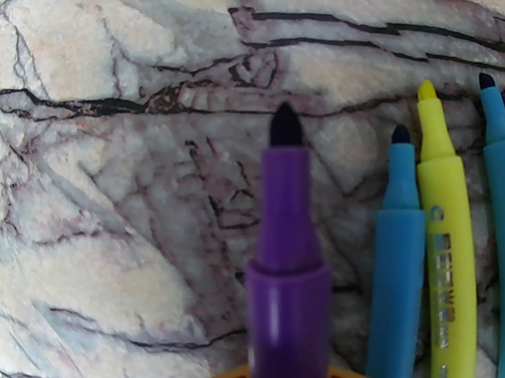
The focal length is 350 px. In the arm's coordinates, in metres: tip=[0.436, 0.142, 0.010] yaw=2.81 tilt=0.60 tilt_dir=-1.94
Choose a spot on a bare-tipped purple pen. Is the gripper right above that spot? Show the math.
Bare-tipped purple pen: pixel (287, 239)
Going straight down, the gripper lands at: (298, 350)
Gap right in the image ≈ -0.004 m
Gap up in the image ≈ 0.035 m
Image right, in the arm's axes = (cos(yaw), sin(yaw)) = (cos(2.81), sin(2.81)) = (-0.946, 0.326)
Image up, in the arm's axes = (-sin(yaw), cos(yaw)) = (-0.326, -0.946)
Move = gap right × image right + gap up × image up = -0.004 × (-0.946, 0.326) + 0.035 × (-0.326, -0.946) = (-0.008, -0.034) m
New position = tip + move = (0.436, 0.142) + (-0.008, -0.034) = (0.428, 0.108) m
Length of the move = √((-0.008)² + (-0.034)²) = 0.035 m
Lined up (within 0.02 m)? 0.035 ≥ 0.02, so no
